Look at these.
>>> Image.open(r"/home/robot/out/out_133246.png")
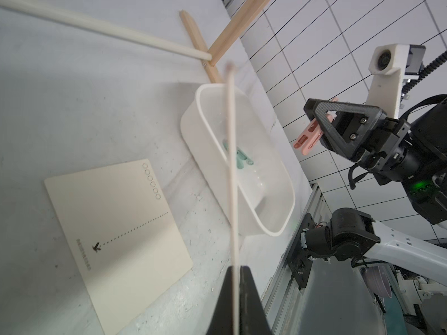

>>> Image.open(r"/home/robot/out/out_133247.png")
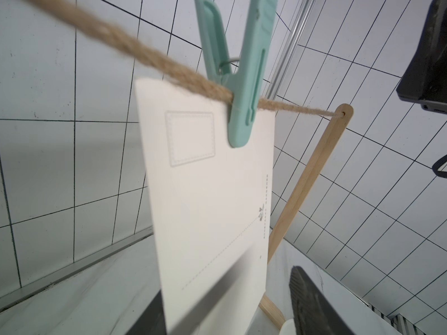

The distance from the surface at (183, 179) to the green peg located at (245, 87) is 40 mm.
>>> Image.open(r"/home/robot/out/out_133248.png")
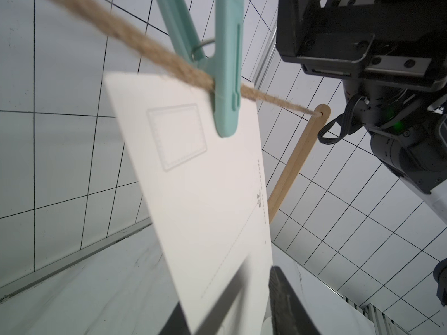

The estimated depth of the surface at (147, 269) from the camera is 441 mm.
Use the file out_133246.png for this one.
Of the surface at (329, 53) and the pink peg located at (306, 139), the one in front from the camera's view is the pink peg located at (306, 139).
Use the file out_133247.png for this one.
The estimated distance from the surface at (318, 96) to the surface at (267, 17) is 635 mm.
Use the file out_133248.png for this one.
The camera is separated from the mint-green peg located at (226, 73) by 66 mm.
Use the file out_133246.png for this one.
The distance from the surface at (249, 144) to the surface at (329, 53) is 415 mm.
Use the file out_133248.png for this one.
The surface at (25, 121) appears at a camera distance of 268 mm.
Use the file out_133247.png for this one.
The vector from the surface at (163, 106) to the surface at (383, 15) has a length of 713 mm.
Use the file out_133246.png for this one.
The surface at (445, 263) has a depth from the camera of 327 mm.
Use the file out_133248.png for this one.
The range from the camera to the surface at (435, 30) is 109 mm.
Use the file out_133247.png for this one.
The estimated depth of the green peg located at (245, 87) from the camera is 71 mm.
